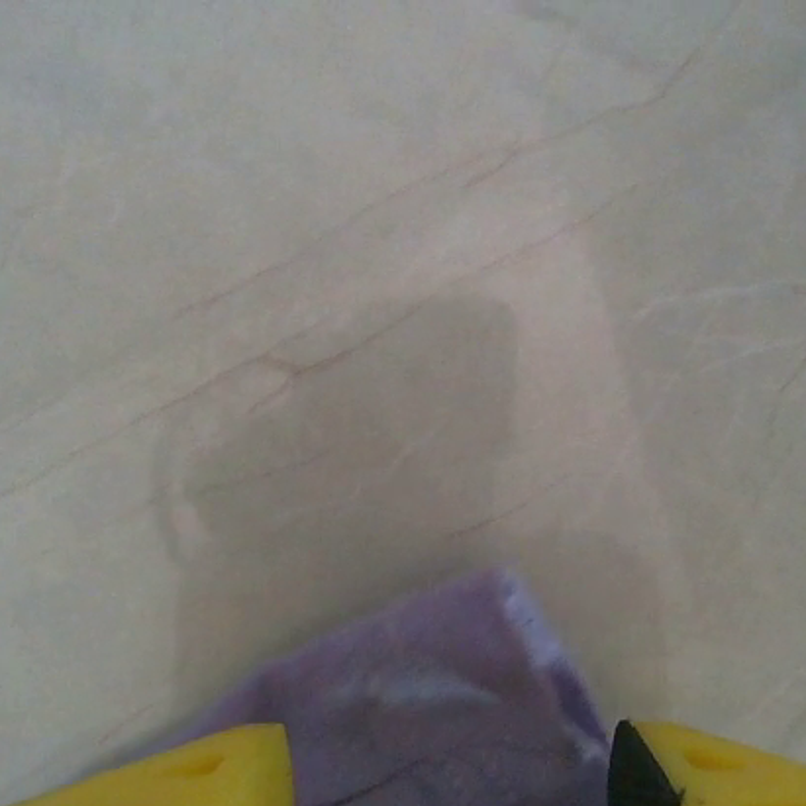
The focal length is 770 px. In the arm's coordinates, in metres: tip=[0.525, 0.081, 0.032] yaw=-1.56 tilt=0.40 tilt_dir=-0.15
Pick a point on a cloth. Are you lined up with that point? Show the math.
Cloth: at (446, 736)
Going straight down, the gripper lands at: (446, 728)
Error right in the image ≈ 0.000 m
Error up in the image ≈ -0.001 m
Image right, in the arm's axes = (cos(yaw), sin(yaw)) = (cos(-1.56), sin(-1.56)) = (0.011, -1.000)
Image up, in the arm's axes = (-sin(yaw), cos(yaw)) = (1.000, 0.011)
Move = error right · image right + error up · image up = 0.000 · (0.011, -1.000) + (-0.001) · (1.000, 0.011) = (-0.001, 0.000) m
New position = tip + move = (0.525, 0.081) + (-0.001, 0.000) = (0.524, 0.081) m
Distance to move = √((-0.001)² + 0.000²) = 0.001 m
Lined up (within 0.02 m)? 0.001 < 0.02, so yes
